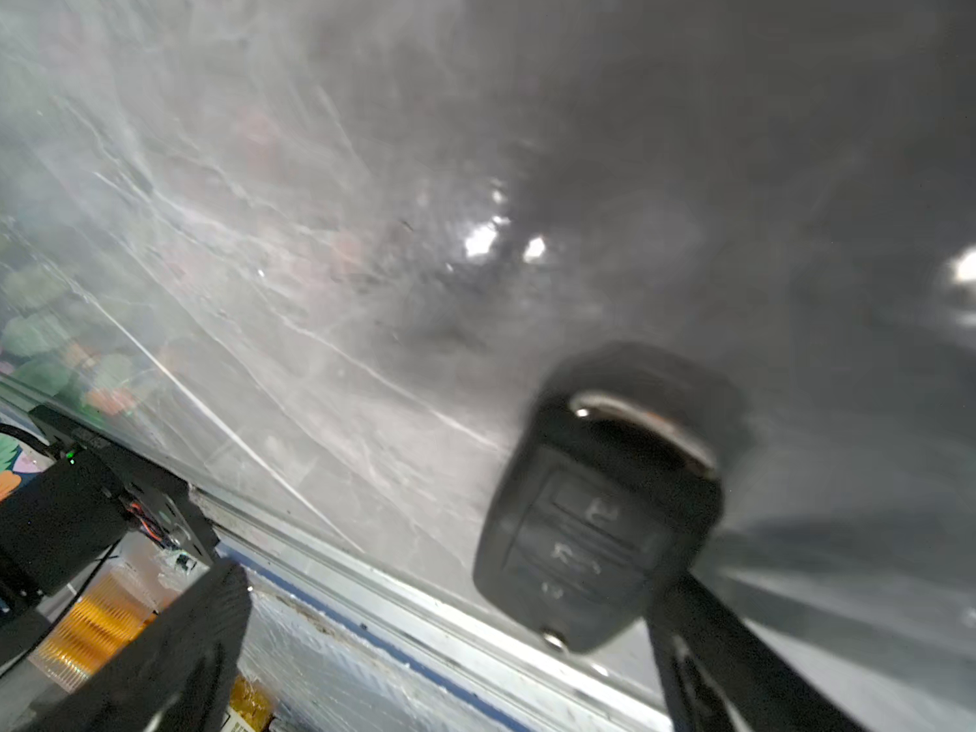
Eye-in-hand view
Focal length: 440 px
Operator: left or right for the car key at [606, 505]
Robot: right
